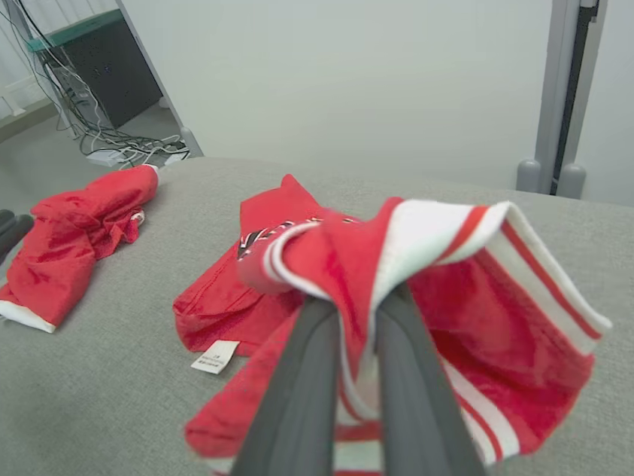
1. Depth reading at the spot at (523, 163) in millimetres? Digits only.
613
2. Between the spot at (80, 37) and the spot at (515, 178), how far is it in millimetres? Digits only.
1966
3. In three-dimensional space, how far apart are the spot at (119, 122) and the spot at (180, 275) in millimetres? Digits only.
1890
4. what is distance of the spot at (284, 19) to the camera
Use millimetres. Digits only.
722
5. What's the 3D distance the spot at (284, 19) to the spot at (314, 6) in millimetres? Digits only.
81
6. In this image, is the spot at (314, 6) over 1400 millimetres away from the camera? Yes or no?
No
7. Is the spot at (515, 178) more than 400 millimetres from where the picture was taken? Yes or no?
Yes
